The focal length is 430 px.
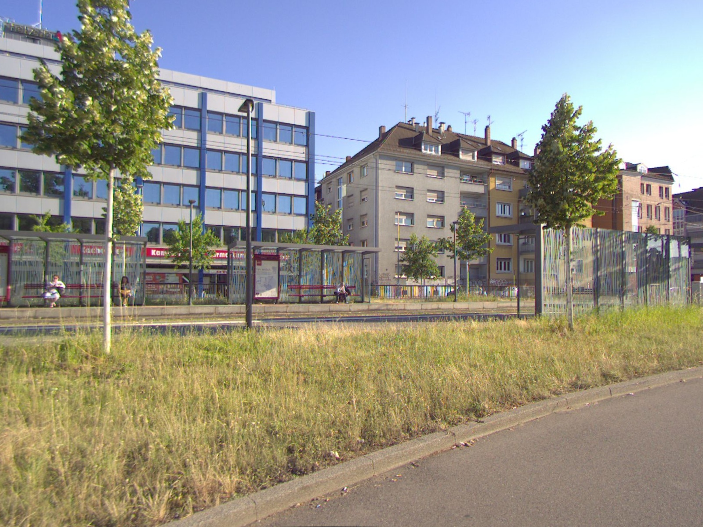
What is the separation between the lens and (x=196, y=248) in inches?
1284

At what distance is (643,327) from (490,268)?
1707 inches

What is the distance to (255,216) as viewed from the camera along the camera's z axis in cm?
3979

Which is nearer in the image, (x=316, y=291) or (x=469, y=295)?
(x=316, y=291)

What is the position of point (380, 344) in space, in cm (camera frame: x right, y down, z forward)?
(52, 141, 790)

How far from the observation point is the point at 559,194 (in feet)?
33.9

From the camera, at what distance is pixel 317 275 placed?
22246 millimetres

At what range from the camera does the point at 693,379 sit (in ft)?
21.7

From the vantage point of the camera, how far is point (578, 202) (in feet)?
33.8

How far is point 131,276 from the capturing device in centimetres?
1826

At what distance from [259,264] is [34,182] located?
29.5 meters

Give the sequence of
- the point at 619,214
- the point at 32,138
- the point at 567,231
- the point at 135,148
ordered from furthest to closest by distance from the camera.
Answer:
the point at 619,214
the point at 567,231
the point at 135,148
the point at 32,138

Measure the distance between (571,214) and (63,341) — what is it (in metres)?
10.4

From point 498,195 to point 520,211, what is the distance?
357 cm

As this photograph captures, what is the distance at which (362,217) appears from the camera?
162 ft

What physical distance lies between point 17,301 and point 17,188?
2120 cm

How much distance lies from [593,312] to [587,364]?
6.76m

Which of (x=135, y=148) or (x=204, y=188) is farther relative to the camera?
(x=204, y=188)

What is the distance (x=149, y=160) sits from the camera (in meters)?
6.58

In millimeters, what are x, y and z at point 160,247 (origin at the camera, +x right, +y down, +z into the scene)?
(-16248, -1341, 36065)

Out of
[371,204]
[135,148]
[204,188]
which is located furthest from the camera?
[371,204]

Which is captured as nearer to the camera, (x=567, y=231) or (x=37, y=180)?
(x=567, y=231)

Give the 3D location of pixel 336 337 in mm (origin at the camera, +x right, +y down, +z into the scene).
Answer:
(-300, 1353, 8257)
